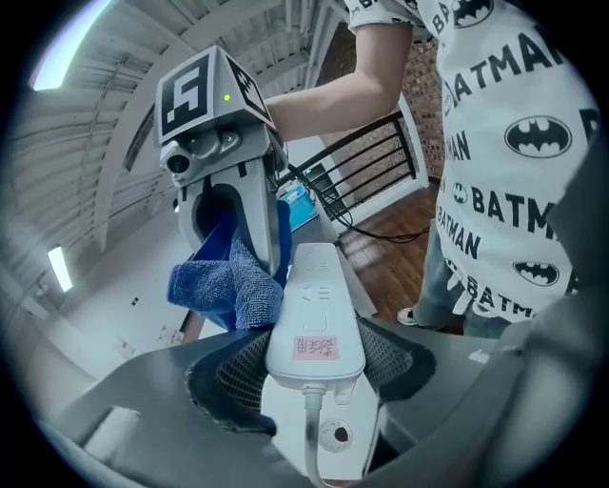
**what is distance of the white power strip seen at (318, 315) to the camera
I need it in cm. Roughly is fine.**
8cm

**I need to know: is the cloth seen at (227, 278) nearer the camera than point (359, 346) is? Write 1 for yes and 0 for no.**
0

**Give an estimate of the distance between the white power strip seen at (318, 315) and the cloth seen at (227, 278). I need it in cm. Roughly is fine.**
8cm

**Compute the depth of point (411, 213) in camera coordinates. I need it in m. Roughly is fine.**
1.30m

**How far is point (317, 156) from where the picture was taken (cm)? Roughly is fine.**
137cm

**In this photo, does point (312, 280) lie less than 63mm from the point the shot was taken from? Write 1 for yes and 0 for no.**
0

